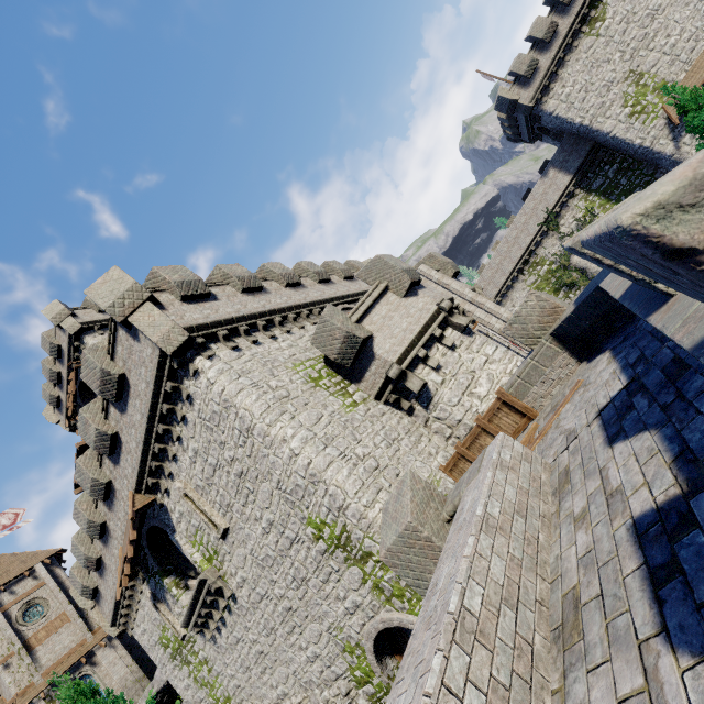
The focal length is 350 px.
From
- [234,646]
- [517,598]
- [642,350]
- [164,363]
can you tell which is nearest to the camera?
[517,598]

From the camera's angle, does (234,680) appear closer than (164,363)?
No

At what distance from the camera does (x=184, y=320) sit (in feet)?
39.6

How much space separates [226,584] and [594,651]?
14202 mm

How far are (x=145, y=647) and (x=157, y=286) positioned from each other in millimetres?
20085

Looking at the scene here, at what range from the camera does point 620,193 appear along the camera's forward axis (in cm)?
3209

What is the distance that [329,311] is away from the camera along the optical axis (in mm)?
13289

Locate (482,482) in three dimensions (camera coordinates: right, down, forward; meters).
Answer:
(2.05, 2.05, 5.54)

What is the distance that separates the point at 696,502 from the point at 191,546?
1610 cm

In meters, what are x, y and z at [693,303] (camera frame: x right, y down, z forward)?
(2.61, -0.37, 2.69)

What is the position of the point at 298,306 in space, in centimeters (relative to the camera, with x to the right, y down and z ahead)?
(-256, -219, 1688)

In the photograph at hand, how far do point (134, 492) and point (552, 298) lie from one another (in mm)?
16929

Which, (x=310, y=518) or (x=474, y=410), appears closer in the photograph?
(x=310, y=518)

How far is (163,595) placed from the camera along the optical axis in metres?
16.7

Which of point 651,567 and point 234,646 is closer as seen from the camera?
point 651,567

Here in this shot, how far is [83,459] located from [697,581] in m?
19.8

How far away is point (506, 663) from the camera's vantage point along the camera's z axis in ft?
10.5

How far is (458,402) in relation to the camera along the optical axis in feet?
41.2

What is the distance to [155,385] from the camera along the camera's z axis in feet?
39.4

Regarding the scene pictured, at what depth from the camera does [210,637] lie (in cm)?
1499

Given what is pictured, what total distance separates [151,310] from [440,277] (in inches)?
520

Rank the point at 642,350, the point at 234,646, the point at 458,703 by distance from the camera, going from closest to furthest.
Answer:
the point at 458,703
the point at 642,350
the point at 234,646

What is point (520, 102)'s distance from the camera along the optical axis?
3112 centimetres
